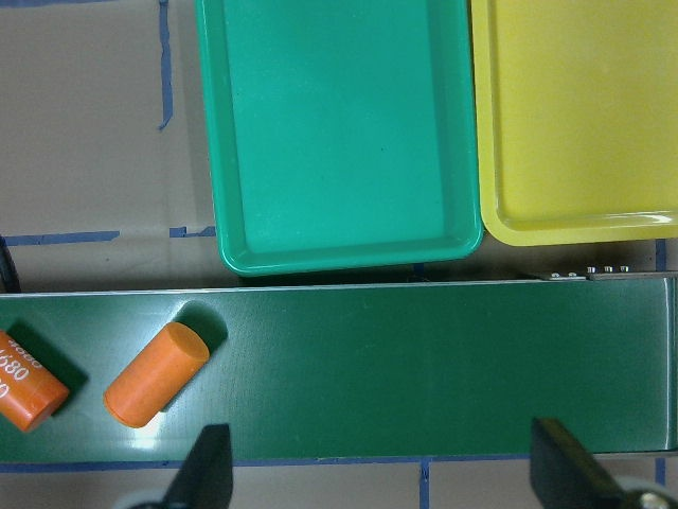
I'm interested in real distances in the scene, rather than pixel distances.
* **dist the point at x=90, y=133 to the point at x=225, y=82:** 15 centimeters
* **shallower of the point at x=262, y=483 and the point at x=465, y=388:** The point at x=465, y=388
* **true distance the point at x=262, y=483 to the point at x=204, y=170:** 32 centimeters
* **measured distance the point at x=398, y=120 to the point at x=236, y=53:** 17 centimeters
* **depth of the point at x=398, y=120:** 48 centimeters
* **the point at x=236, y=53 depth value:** 48 centimeters
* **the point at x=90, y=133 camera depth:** 49 centimeters
